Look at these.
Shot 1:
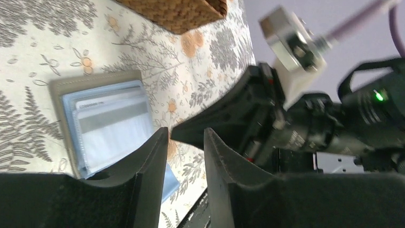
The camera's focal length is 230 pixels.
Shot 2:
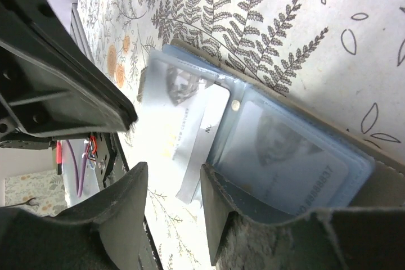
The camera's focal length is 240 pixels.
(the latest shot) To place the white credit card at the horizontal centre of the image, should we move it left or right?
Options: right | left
left
